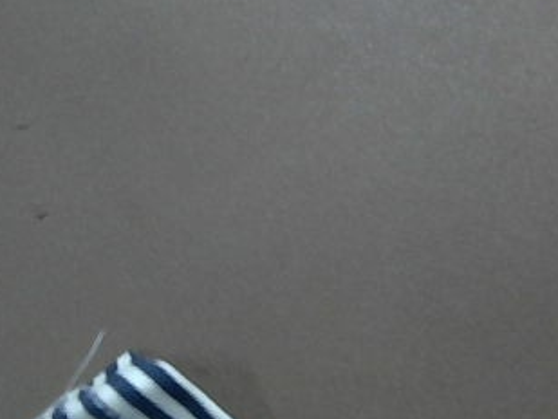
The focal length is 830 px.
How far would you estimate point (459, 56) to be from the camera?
0.596 feet

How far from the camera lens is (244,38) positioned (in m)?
0.190

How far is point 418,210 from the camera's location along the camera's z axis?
0.580 feet

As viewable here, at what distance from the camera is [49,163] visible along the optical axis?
19.2cm

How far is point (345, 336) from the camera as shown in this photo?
0.175 m

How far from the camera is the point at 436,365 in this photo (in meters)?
0.171

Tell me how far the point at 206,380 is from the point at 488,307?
6.0cm

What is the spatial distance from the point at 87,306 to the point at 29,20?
71 millimetres

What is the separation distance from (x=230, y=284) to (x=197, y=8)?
65mm

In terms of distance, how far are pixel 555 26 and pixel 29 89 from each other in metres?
0.119

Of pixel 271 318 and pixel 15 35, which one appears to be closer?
pixel 271 318

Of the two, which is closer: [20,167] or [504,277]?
[504,277]

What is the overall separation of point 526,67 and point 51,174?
108 millimetres

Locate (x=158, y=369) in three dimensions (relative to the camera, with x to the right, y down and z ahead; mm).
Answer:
(-26, 34, 177)

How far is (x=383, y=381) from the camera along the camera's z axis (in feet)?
0.565

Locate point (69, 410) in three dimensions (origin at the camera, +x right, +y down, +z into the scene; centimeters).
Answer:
(-4.5, 4.3, 17.7)

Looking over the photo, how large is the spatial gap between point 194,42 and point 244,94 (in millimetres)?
18

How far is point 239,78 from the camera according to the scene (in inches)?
7.42

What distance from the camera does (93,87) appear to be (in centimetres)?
19.4

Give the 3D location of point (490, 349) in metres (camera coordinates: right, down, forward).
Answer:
(0.043, 0.028, 0.170)

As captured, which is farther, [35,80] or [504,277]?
[35,80]
